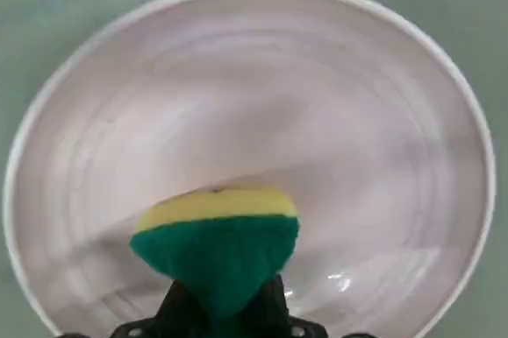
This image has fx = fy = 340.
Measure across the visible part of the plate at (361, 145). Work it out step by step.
True size ~ 18.8 cm
Opposite edges: (11, 152), (493, 171)
Size in the image = sqrt((493 - 11)**2 + (171 - 152)**2) = 482 px
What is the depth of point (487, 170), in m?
0.138
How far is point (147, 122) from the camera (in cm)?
13.7
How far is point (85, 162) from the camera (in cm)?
13.9
